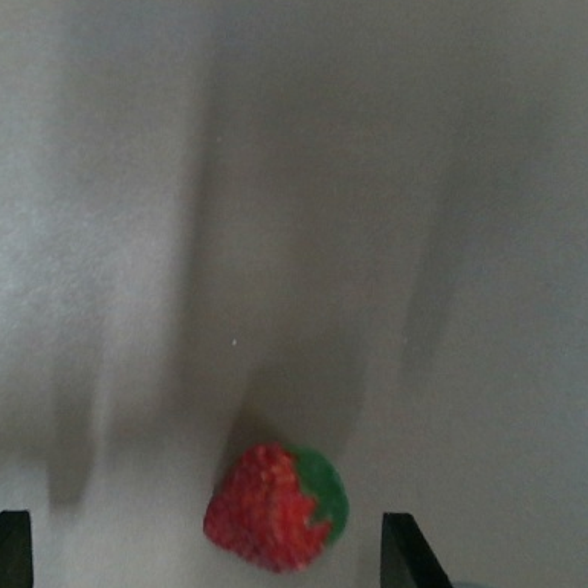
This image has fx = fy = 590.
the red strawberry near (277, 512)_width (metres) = 0.03
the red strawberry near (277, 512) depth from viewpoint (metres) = 0.16
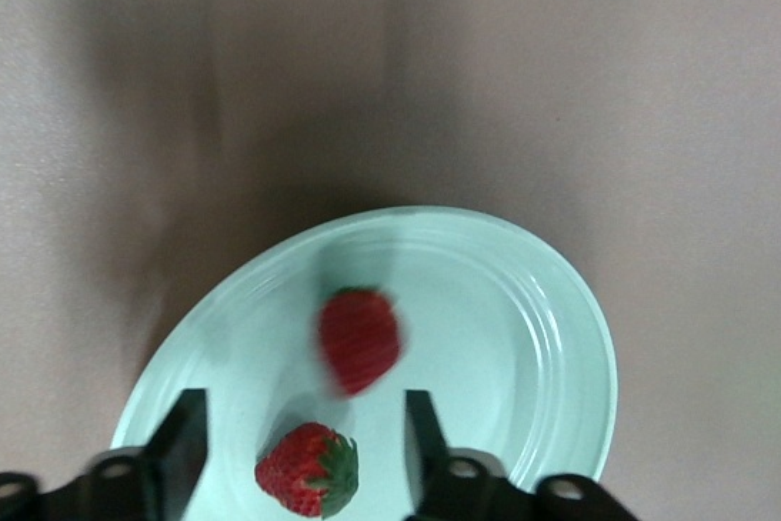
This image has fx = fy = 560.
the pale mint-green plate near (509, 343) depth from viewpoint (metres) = 0.23
